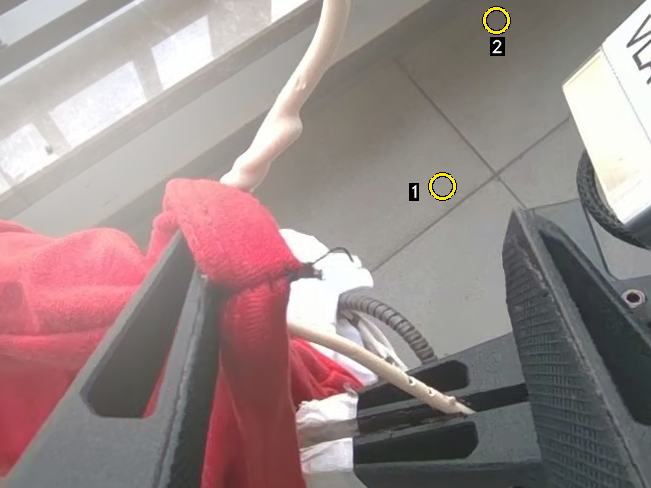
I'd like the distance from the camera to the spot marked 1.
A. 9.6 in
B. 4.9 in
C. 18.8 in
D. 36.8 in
D
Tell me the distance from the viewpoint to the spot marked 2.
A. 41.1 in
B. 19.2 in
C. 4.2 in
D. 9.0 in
A
